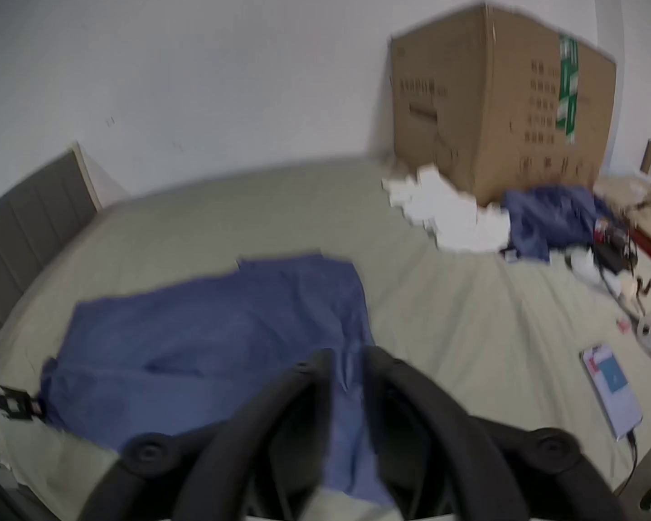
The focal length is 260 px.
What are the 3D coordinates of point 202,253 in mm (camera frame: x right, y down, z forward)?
(-274, -11, 538)

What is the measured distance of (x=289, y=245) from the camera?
0.524 m

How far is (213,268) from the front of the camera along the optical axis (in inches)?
19.41

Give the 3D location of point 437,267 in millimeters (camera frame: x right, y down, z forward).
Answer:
(194, 14, 420)

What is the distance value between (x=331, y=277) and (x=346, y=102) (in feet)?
2.609

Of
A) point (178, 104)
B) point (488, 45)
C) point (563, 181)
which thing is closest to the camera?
point (488, 45)

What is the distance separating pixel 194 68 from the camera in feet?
2.412

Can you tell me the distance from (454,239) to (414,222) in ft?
0.379

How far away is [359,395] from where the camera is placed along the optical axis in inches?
10.39

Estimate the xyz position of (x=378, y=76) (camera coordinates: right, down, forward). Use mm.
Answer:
(195, -712, 814)

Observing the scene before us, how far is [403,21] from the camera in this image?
2.184 ft

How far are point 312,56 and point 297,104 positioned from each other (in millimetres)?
202

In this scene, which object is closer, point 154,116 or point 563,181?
point 563,181

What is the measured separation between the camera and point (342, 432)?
0.230 m

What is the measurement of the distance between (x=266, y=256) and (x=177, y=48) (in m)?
0.946

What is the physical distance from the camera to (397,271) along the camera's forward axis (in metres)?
0.425

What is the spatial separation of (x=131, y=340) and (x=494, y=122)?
2.592 ft

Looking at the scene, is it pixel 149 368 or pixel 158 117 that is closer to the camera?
pixel 149 368

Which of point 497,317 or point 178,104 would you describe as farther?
point 178,104

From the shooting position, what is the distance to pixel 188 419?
0.257 m

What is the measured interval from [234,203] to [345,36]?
73.9cm

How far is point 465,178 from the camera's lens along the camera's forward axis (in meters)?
0.501

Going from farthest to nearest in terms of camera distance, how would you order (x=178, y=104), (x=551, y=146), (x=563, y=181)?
(x=178, y=104)
(x=563, y=181)
(x=551, y=146)
